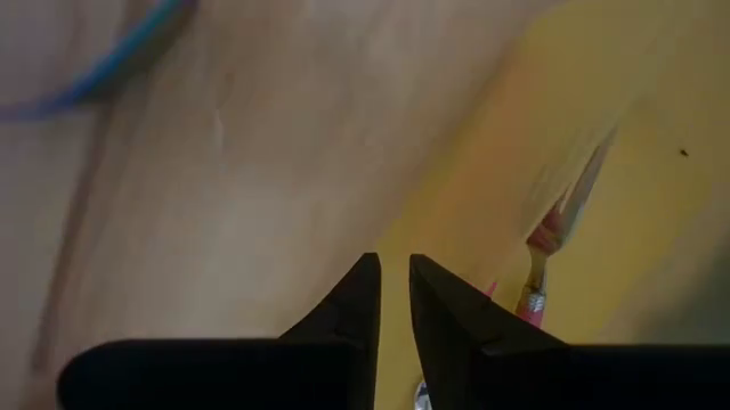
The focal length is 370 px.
**Question:** What's the distance from my viewpoint to point (277, 34)?
**Answer:** Its depth is about 12.3 centimetres.

**Question:** Need depth of point (148, 310) from the camera.
**Answer:** I'd estimate 14.7 centimetres.

**Question:** depth check: point (349, 170) vs point (512, 206), which is farther
**Answer:** Point (512, 206).

**Question:** Would you say point (449, 234) or point (410, 378) is farther from the camera?
**Answer:** Point (410, 378).

